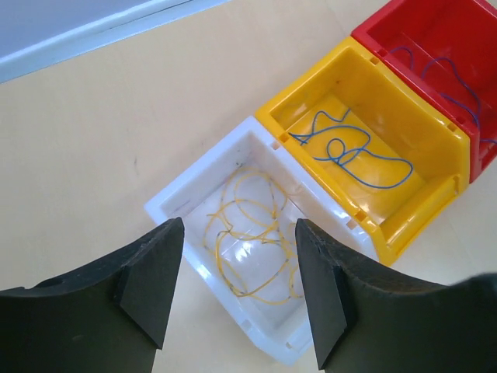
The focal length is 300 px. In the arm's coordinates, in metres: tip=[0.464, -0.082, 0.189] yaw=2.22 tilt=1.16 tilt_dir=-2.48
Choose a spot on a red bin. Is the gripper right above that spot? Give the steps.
Red bin: pixel (437, 43)
Where the gripper would land: (251, 251)
Offset right in the picture ≈ 0.217 m
Offset up in the picture ≈ 0.227 m
Picture right, in the arm's axes = (cos(yaw), sin(yaw)) = (cos(2.22), sin(2.22)) = (-0.605, 0.797)
Picture up, in the arm's axes = (-sin(yaw), cos(yaw)) = (-0.797, -0.605)
Move = offset right × picture right + offset up × picture up = 0.217 × (-0.605, 0.797) + 0.227 × (-0.797, -0.605) = (-0.312, 0.036) m
Goal = tip + move = (0.464, -0.082) + (-0.312, 0.036) = (0.152, -0.046) m
Length of the move = √((-0.312)² + 0.036²) = 0.314 m
Lined up (within 0.02 m)? 0.314 ≥ 0.02, so no
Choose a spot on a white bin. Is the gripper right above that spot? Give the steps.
White bin: pixel (278, 329)
Where the gripper would land: (251, 251)
Offset right in the picture ≈ 0.025 m
Offset up in the picture ≈ -0.074 m
Picture right, in the arm's axes = (cos(yaw), sin(yaw)) = (cos(2.22), sin(2.22)) = (-0.605, 0.797)
Picture up, in the arm's axes = (-sin(yaw), cos(yaw)) = (-0.797, -0.605)
Move = offset right × picture right + offset up × picture up = 0.025 × (-0.605, 0.797) + (-0.074) × (-0.797, -0.605) = (0.044, 0.065) m
Goal = tip + move = (0.464, -0.082) + (0.044, 0.065) = (0.508, -0.017) m
Length of the move = √(0.044² + 0.065²) = 0.078 m
Lined up (within 0.02 m)? 0.078 ≥ 0.02, so no
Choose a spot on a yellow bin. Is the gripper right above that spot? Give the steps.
Yellow bin: pixel (406, 130)
Where the gripper would land: (251, 251)
Offset right in the picture ≈ 0.153 m
Offset up in the picture ≈ 0.109 m
Picture right, in the arm's axes = (cos(yaw), sin(yaw)) = (cos(2.22), sin(2.22)) = (-0.605, 0.797)
Picture up, in the arm's axes = (-sin(yaw), cos(yaw)) = (-0.797, -0.605)
Move = offset right × picture right + offset up × picture up = 0.153 × (-0.605, 0.797) + 0.109 × (-0.797, -0.605) = (-0.179, 0.056) m
Goal = tip + move = (0.464, -0.082) + (-0.179, 0.056) = (0.285, -0.026) m
Length of the move = √((-0.179)² + 0.056²) = 0.188 m
Lined up (within 0.02 m)? 0.188 ≥ 0.02, so no
